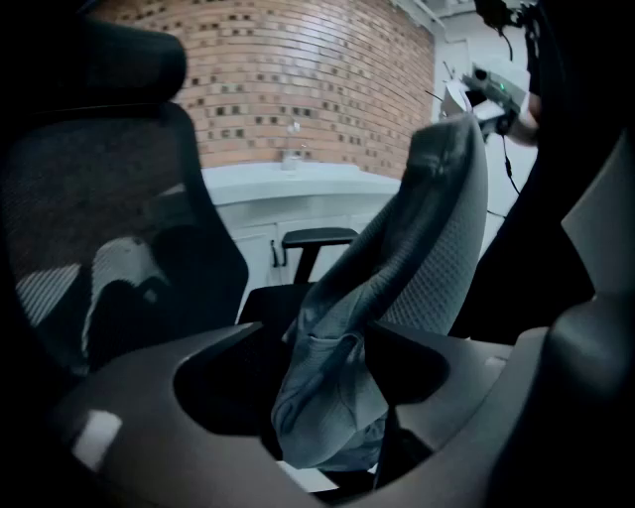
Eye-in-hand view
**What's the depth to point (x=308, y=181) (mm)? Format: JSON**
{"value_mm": 569}

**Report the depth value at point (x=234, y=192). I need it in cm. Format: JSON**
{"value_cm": 47.0}

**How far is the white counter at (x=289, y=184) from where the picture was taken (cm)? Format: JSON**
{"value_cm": 54.2}

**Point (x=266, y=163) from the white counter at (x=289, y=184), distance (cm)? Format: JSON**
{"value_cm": 30.4}

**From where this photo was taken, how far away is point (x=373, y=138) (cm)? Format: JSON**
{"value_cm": 86.1}

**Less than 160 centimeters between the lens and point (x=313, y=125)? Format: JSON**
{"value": true}

